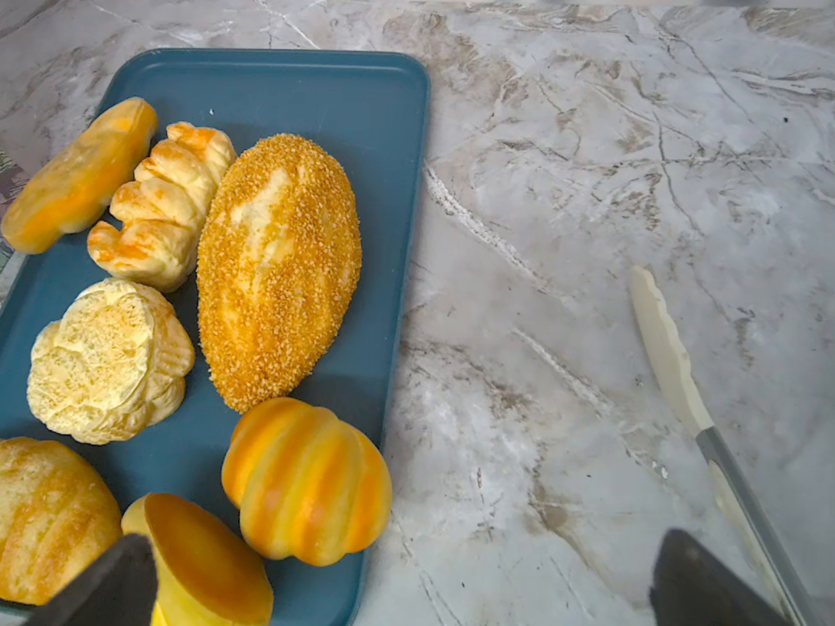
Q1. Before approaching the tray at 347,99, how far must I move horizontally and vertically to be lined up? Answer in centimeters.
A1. left 4.1 / up 1.4

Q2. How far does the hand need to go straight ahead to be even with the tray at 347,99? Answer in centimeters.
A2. 35.9

